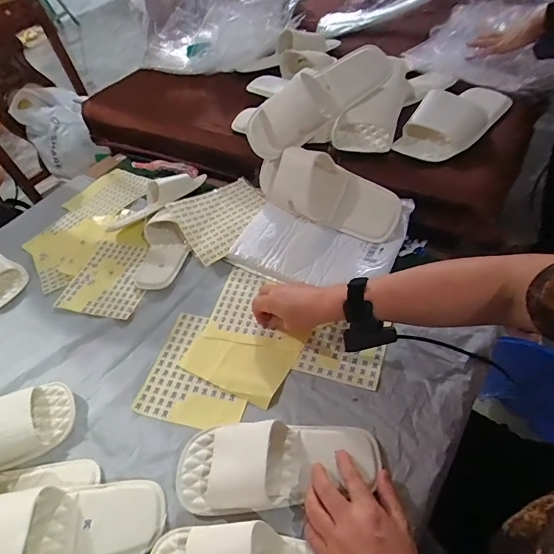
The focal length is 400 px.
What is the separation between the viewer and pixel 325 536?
0.394m

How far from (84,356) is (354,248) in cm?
46.7

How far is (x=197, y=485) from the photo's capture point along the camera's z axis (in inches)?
18.38

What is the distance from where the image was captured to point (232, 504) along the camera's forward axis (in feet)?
1.439

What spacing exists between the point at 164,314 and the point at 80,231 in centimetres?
31.2

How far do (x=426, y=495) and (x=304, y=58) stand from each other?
0.899 m

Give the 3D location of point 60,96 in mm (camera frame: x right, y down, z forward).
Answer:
(-708, -591, 1308)

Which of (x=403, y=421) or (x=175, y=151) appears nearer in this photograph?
(x=403, y=421)

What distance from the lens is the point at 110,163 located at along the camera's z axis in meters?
1.040

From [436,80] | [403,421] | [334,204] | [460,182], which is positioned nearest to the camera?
[403,421]

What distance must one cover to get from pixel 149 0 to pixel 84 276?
3.063 feet

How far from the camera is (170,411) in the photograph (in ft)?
1.811

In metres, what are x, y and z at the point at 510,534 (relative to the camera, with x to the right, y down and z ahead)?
(0.263, 0.290, 0.450)

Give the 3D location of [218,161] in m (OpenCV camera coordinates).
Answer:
(-0.125, -0.247, 0.856)

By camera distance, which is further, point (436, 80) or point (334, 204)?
point (436, 80)

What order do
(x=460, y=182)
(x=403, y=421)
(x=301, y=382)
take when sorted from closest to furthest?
(x=403, y=421)
(x=301, y=382)
(x=460, y=182)

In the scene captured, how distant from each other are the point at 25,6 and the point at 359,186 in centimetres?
129.1

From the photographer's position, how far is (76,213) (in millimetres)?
883

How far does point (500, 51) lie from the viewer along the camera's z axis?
2.768 ft

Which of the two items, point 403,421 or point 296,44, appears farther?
point 296,44

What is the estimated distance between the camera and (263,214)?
74.4 centimetres

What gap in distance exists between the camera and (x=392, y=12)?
1069 mm

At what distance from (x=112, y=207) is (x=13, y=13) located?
0.858 meters
